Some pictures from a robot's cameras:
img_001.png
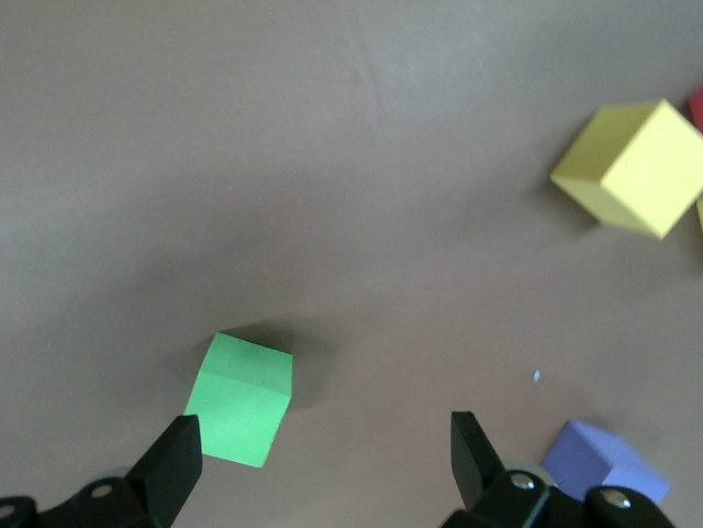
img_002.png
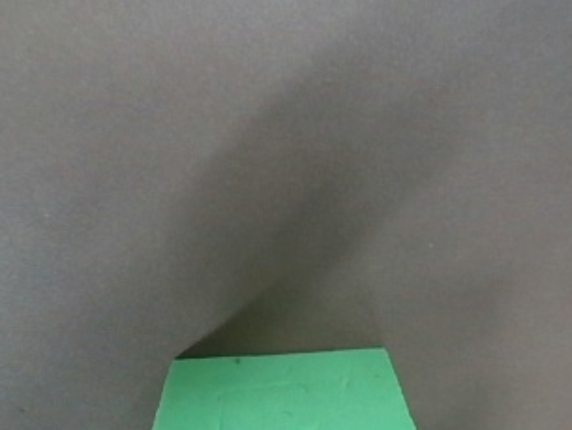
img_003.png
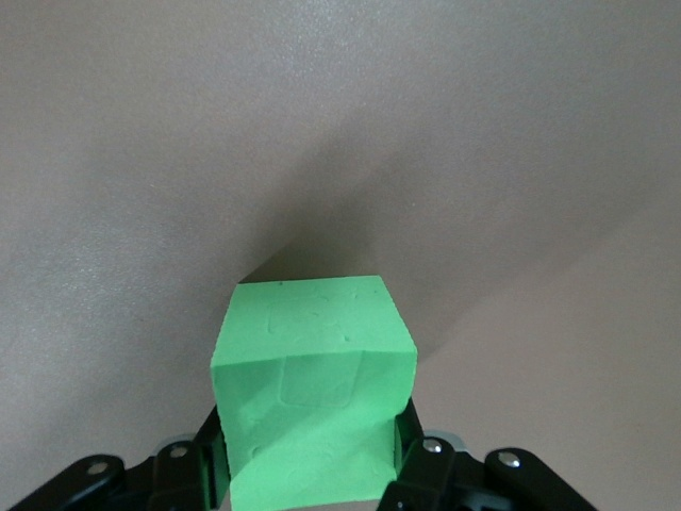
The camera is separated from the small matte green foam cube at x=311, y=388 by 12.5 cm.
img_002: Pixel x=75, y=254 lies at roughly 19.5 cm from the camera.
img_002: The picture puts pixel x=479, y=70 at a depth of 18.5 cm.
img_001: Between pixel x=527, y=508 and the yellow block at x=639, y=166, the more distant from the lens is the yellow block at x=639, y=166.
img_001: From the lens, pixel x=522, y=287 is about 34.1 cm away.
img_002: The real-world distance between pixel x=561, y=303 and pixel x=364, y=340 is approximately 5.8 cm.
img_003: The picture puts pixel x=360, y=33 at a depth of 14.4 cm.
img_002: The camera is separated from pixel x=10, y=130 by 18.6 cm.
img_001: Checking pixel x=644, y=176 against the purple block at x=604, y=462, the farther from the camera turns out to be the purple block at x=604, y=462.
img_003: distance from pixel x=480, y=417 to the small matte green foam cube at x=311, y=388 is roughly 12.2 cm
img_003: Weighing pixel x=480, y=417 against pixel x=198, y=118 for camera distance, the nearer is pixel x=198, y=118.
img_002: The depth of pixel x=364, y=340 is 20.3 cm.
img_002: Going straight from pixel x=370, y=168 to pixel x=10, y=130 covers 9.1 cm.
